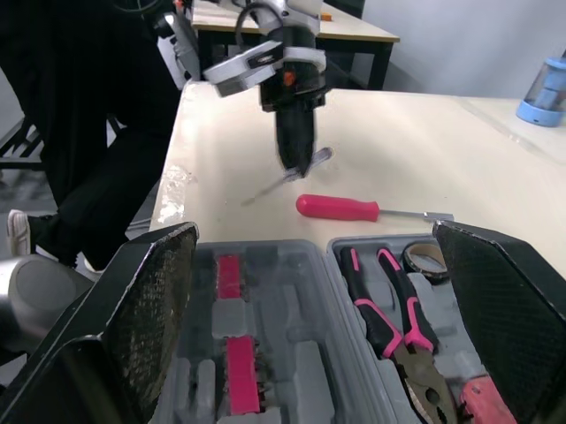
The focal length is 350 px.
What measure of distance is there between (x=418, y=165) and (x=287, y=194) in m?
0.20

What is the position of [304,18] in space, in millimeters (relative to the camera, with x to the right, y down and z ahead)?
(16, -176, 309)

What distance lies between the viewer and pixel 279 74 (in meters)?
0.31

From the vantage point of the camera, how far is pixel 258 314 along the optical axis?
9.79 inches

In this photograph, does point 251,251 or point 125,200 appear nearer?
point 251,251

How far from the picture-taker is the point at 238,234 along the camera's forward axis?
328mm

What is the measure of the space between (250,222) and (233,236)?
2.7 cm

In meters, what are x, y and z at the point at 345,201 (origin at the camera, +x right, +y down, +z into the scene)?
(0.060, -0.012, 0.354)

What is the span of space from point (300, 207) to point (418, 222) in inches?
5.04

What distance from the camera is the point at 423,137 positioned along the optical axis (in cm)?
55.1

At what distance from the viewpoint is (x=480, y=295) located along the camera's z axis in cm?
7.8

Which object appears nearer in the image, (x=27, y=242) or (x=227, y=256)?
(x=227, y=256)

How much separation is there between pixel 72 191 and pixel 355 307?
33.11 inches

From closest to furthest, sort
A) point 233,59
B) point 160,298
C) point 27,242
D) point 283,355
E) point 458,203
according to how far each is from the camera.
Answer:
point 160,298 → point 283,355 → point 233,59 → point 458,203 → point 27,242

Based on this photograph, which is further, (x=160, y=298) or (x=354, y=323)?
(x=354, y=323)

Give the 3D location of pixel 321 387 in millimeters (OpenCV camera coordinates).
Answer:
(21, 105, 207)

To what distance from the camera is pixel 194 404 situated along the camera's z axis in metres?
0.20

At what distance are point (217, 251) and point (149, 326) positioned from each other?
8.75 inches

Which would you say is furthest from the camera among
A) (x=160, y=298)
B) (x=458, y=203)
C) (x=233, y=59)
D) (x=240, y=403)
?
(x=458, y=203)

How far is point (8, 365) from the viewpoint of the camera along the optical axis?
32.4cm

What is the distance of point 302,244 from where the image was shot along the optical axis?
295 mm

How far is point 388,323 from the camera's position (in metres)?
0.24

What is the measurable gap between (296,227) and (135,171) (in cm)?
66.7
